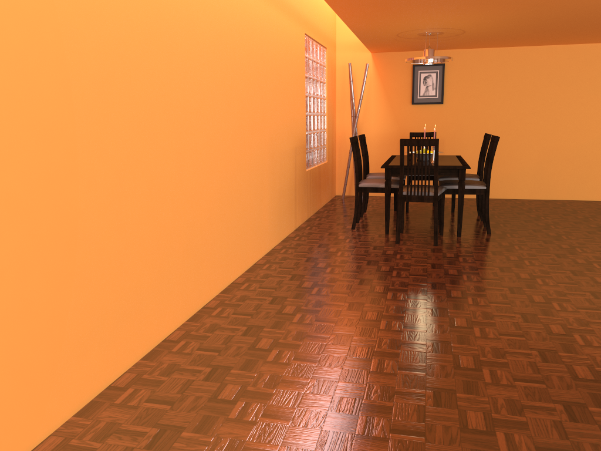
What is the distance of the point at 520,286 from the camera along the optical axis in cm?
298

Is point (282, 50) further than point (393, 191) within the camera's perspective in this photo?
No

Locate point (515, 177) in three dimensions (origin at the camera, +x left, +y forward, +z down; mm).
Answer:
(-2508, 6085, -559)

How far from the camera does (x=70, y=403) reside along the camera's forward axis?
1.71 metres

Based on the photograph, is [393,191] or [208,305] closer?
[208,305]

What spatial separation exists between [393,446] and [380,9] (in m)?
3.10

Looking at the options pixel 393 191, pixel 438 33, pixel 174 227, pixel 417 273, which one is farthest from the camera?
pixel 438 33

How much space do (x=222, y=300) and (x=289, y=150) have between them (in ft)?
6.05

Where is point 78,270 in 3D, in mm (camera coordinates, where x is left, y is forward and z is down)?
(736, 1729, 149)

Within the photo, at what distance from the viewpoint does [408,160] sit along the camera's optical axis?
3.89 meters

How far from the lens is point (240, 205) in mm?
3223

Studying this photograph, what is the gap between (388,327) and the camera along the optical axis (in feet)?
7.91

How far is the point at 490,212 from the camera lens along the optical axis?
17.3 feet

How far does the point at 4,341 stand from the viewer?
56.3 inches

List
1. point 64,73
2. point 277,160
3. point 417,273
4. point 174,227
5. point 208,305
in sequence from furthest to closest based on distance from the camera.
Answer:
point 277,160 > point 417,273 > point 208,305 > point 174,227 > point 64,73

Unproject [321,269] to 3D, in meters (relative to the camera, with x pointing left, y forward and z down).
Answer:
(-0.13, 3.37, 0.28)

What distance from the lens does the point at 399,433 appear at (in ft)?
5.26

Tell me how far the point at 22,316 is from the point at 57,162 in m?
0.47

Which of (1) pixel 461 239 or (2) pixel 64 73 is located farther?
(1) pixel 461 239

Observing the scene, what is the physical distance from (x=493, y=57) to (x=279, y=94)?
317 centimetres

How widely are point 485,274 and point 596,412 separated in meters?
1.55

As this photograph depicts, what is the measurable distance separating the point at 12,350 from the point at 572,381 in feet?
6.12

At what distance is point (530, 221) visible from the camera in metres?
4.80
